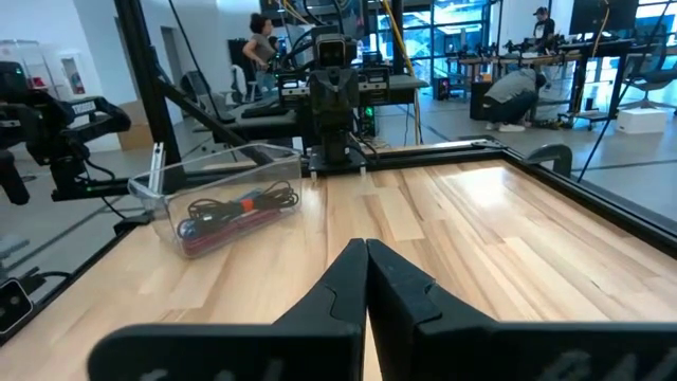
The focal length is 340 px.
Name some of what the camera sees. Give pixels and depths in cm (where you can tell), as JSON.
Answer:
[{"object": "tray", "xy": [169, 181], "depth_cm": 71.3}, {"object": "cables", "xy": [238, 206]}]

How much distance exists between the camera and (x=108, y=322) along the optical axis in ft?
1.195

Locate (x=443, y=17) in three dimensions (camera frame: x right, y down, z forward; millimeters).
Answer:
(1516, -2480, 4815)

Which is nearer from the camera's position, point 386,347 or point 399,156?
point 386,347

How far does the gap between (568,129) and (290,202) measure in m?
4.583

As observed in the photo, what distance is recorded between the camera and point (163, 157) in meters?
0.716

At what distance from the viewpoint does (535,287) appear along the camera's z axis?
35.5cm

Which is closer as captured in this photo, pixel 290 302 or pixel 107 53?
pixel 290 302

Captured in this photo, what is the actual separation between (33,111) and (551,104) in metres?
4.896

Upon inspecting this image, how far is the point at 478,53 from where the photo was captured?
4.681 metres

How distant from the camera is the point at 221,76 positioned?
502.3 cm

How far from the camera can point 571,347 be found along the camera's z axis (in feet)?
0.115

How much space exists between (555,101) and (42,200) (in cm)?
590.5

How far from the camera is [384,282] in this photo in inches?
3.11

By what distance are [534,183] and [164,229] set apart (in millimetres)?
617

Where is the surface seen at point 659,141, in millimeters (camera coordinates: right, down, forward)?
(3182, -505, 3340)

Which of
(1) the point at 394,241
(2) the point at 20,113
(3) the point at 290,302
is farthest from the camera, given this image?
(2) the point at 20,113

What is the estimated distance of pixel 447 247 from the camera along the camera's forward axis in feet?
1.452
